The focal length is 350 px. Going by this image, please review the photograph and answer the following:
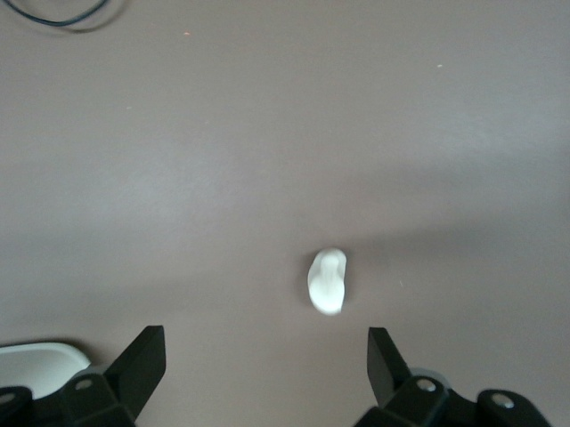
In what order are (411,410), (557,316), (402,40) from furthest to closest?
(557,316), (402,40), (411,410)

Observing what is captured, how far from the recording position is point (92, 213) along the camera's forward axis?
15.67 inches

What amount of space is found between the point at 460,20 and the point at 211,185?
319 mm

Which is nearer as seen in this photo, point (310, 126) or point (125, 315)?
point (310, 126)

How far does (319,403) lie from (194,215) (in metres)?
0.27

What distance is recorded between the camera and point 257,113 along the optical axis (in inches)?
14.94

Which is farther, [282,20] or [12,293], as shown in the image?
[12,293]

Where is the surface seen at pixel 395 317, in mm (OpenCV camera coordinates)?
(125, 115, 397)

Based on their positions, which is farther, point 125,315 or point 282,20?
point 125,315

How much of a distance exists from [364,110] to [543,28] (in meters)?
0.20

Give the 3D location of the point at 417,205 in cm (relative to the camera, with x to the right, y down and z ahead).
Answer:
(14.4, -1.3, 38.3)

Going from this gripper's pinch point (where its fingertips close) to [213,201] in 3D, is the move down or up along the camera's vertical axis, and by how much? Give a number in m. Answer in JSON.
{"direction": "up", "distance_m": 0.080}

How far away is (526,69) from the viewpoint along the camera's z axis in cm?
36.3

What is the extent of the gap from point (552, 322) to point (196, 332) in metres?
0.41

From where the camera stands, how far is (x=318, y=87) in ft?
1.23

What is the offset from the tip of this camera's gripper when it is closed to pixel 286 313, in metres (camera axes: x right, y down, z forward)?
(0.009, 0.050, 0.238)

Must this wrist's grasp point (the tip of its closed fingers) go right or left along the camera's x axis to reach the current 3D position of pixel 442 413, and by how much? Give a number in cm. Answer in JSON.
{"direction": "right", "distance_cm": 5.3}

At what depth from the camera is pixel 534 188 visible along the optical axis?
1.232ft

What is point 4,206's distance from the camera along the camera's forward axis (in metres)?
0.40

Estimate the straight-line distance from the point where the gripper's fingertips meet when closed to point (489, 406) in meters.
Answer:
0.10

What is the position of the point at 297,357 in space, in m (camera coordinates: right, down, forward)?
(0.012, 0.165, 0.406)

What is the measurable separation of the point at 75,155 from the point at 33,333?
0.22 metres

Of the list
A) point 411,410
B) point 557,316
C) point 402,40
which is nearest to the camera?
point 411,410

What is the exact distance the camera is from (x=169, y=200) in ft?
1.29

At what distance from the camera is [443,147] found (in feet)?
1.23

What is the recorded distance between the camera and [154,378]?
140mm

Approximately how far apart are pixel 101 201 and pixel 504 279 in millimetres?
469
